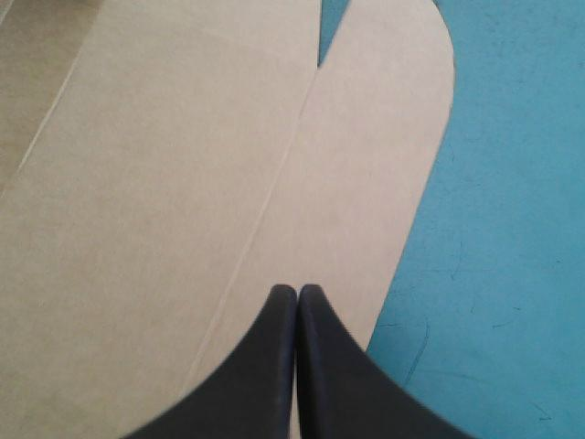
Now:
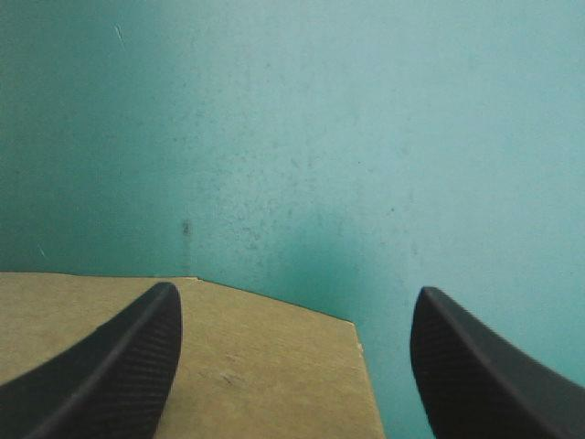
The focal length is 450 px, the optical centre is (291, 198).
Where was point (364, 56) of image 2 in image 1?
out of view
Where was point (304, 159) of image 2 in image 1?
out of view
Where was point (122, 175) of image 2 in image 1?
out of view
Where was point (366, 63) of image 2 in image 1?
out of view
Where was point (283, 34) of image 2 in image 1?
out of view
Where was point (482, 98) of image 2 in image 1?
out of view
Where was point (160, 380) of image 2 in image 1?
on the gripper
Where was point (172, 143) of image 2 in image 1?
out of view
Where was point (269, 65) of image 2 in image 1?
out of view
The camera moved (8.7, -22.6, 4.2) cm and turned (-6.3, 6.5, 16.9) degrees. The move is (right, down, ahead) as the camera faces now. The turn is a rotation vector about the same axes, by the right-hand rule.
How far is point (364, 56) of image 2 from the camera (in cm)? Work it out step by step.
Match in image 1: out of view, so can't triangulate
Depth ≈ 29.9 cm
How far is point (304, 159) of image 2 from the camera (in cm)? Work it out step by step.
Match in image 1: out of view, so can't triangulate
Depth ≈ 29.4 cm
